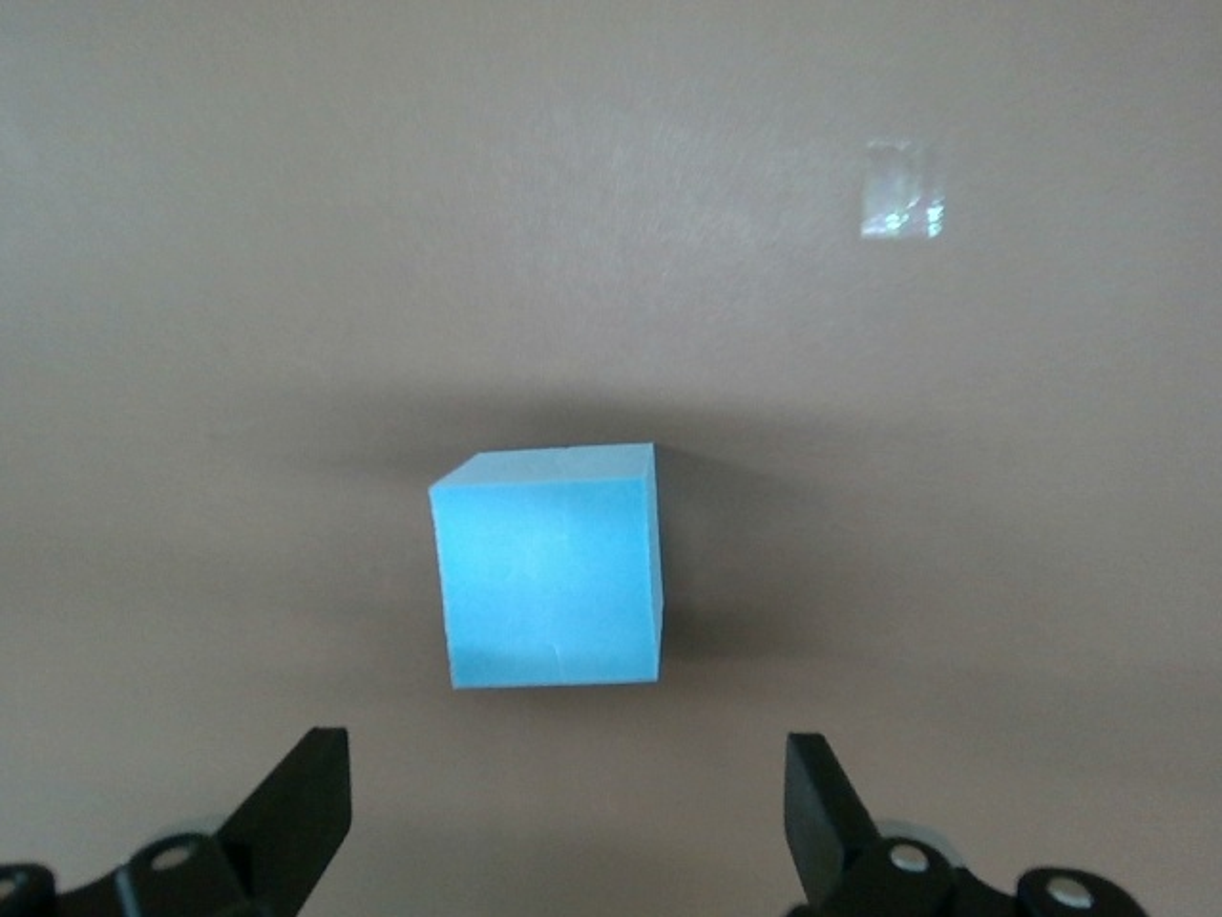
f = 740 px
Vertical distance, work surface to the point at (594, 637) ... 6.4 cm
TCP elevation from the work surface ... 10.8 cm
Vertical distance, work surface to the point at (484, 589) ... 6.4 cm
